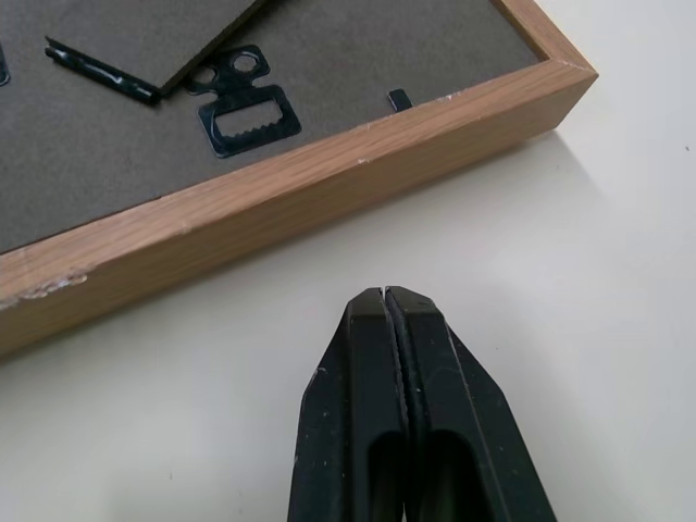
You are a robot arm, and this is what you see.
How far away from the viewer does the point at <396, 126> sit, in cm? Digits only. 11.1
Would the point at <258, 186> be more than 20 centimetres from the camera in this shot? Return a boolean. false
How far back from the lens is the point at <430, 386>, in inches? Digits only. 2.5
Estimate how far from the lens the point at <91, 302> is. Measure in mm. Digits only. 99
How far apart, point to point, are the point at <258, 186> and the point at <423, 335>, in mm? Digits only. 54
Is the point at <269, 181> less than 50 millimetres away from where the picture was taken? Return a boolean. false
